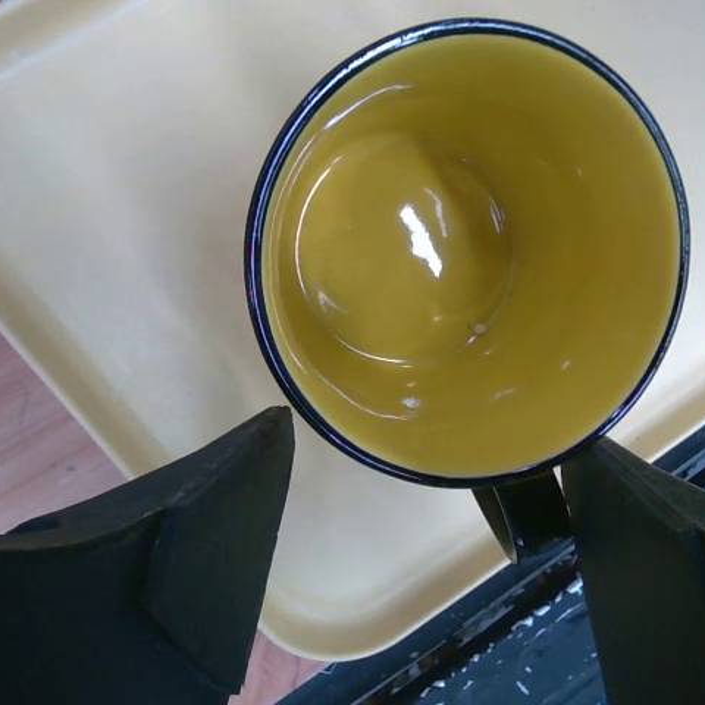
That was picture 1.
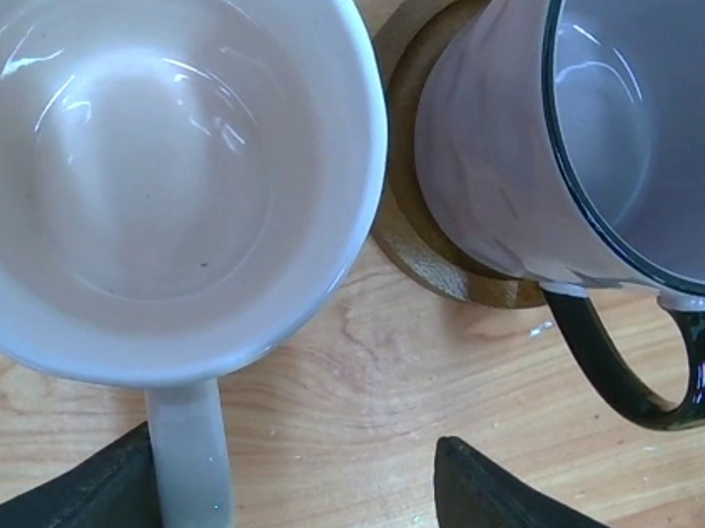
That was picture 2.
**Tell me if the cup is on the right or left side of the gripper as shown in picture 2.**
left

